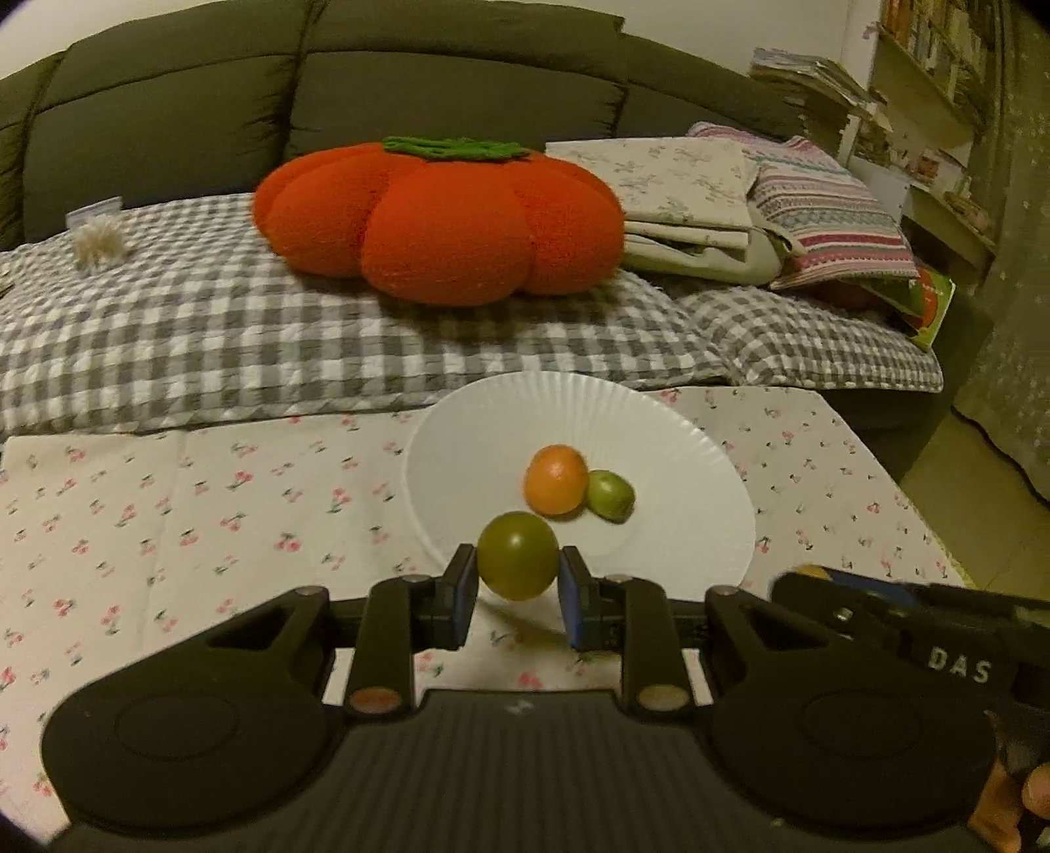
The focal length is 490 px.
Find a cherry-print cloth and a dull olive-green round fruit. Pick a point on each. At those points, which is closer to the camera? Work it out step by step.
Cherry-print cloth: pixel (132, 543), depth: about 22.3 cm
Dull olive-green round fruit: pixel (519, 543), depth: about 14.2 cm
Comparison: 14.2 < 22.3
Answer: dull olive-green round fruit
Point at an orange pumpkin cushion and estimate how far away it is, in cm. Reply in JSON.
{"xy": [450, 229], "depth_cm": 31.8}
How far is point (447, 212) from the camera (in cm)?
31.9
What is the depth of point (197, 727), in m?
0.046
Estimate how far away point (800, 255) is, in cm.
53.4
